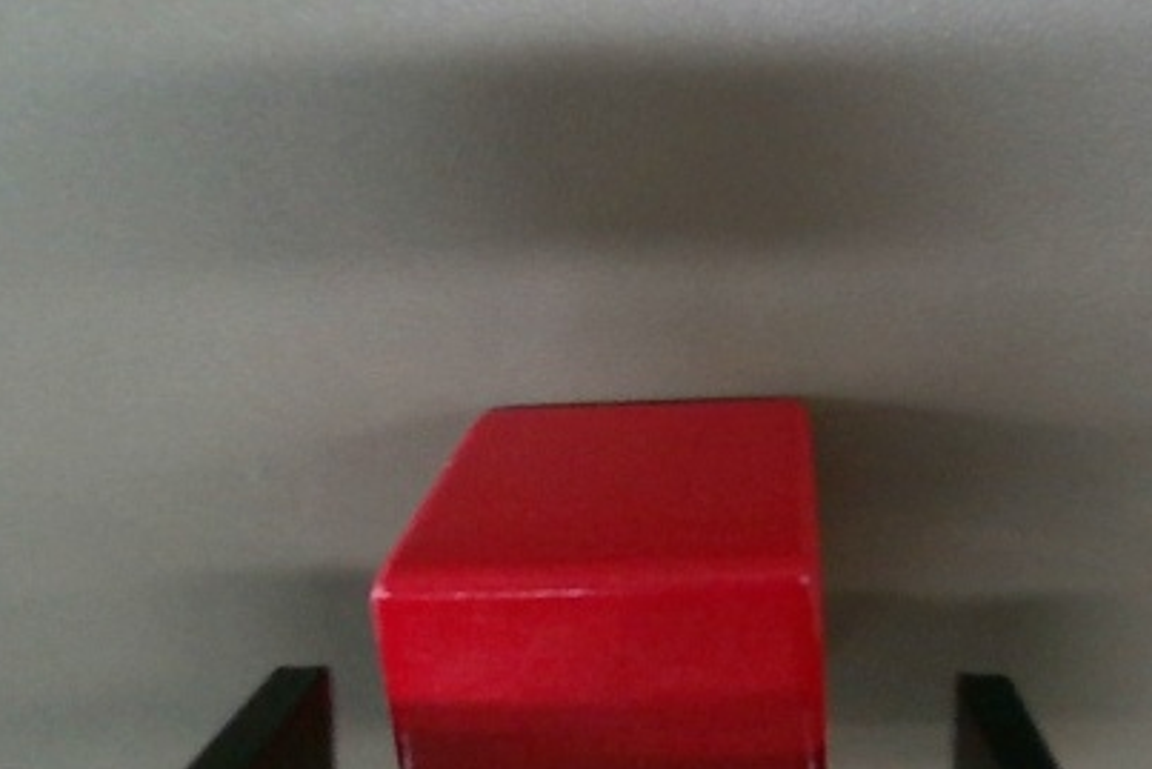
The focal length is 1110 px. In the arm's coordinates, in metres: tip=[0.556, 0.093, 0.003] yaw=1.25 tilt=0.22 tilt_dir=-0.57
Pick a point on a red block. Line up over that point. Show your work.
Red block: at (613, 690)
Where the gripper would land: (645, 702)
Offset right in the picture ≈ 0.001 m
Offset up in the picture ≈ 0.029 m
Picture right, in the arm's axes = (cos(yaw), sin(yaw)) = (cos(1.25), sin(1.25)) = (0.315, 0.949)
Picture up, in the arm's axes = (-sin(yaw), cos(yaw)) = (-0.949, 0.315)
Move = offset right * picture right + offset up * picture up = 0.001 * (0.315, 0.949) + 0.029 * (-0.949, 0.315) = (-0.027, 0.010) m
New position = tip + move = (0.556, 0.093) + (-0.027, 0.010) = (0.529, 0.103) m
Distance to move = sqrt((-0.027)^2 + 0.010^2) = 0.029 m
Already lined up (within 0.02 m)? 0.029 >= 0.02, so no
